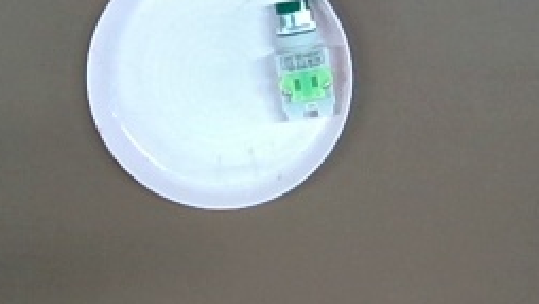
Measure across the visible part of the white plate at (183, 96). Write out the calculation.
Real size: about 18.4 cm
Edge pixels: (88, 76), (351, 76)
Size in pixels = 351 - 88 = 263 px
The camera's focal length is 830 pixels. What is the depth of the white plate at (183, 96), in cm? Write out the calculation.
Distance from the camera = focal length * real size / size in pixels = 830 * 18.4 / 263 = 58.1 cm
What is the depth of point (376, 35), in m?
0.586
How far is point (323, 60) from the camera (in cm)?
55.9
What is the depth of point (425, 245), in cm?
61.3
